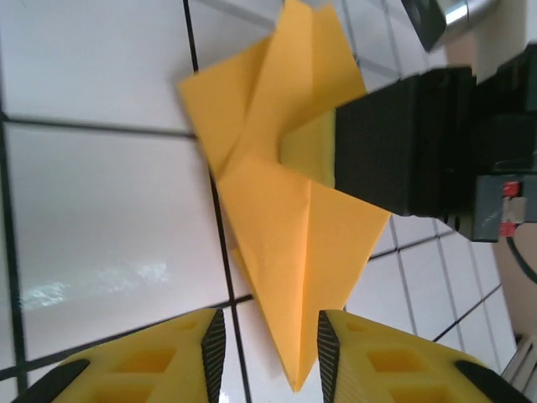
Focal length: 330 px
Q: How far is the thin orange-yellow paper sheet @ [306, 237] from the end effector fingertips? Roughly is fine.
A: The thin orange-yellow paper sheet @ [306, 237] sits 4 inches from the gripper's fingertips.
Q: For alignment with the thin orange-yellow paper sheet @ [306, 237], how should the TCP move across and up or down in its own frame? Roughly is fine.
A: To center the thin orange-yellow paper sheet @ [306, 237] on the tool axis, the gripper moves 1 inch right and 1 inch down.
